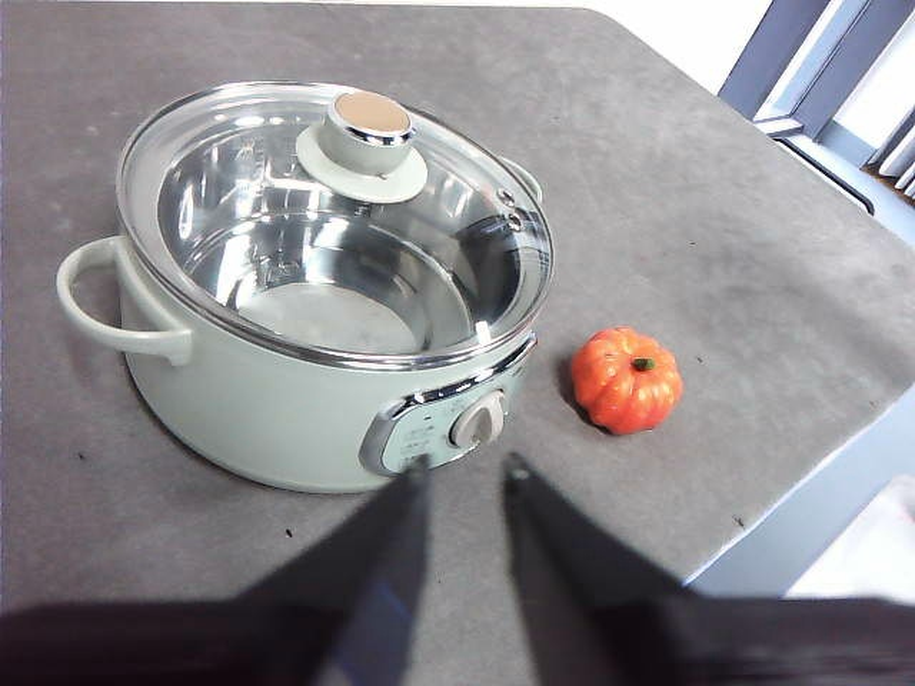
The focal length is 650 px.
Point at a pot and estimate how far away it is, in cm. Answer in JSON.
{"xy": [245, 402], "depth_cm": 31.7}
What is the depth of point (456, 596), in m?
0.38
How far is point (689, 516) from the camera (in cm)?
47.2
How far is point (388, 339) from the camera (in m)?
0.48
